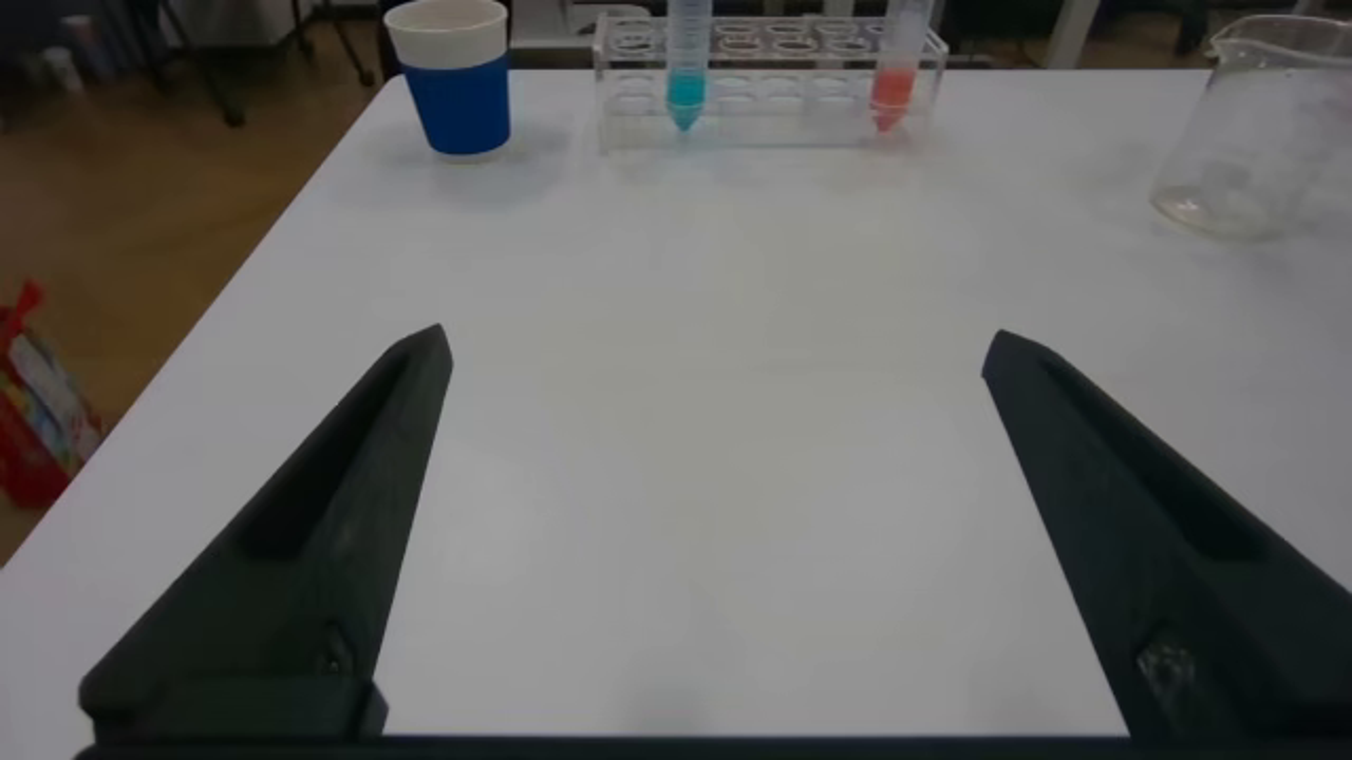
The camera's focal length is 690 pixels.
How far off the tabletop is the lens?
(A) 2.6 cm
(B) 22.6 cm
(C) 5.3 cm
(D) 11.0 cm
(B) 22.6 cm
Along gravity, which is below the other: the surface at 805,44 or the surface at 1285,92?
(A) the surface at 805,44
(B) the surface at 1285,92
(A) the surface at 805,44
